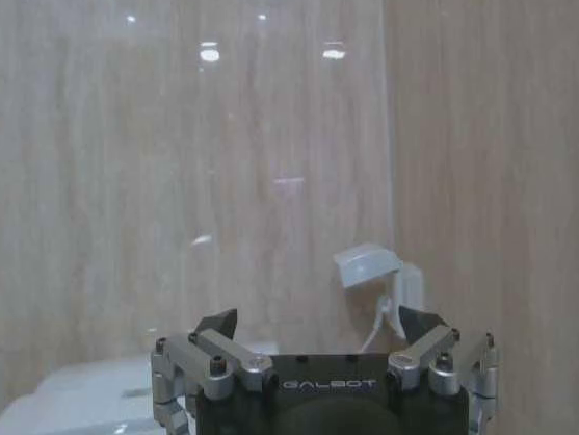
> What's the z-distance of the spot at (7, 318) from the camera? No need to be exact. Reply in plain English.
The spot at (7, 318) sits 69 centimetres from the camera.
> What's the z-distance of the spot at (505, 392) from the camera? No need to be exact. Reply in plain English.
The spot at (505, 392) sits 40 centimetres from the camera.
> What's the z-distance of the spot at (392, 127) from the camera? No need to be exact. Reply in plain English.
The spot at (392, 127) sits 70 centimetres from the camera.
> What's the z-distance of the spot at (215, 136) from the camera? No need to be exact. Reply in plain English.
The spot at (215, 136) sits 69 centimetres from the camera.
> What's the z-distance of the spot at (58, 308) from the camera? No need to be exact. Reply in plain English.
The spot at (58, 308) sits 69 centimetres from the camera.
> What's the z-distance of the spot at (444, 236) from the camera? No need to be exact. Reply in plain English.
The spot at (444, 236) sits 53 centimetres from the camera.
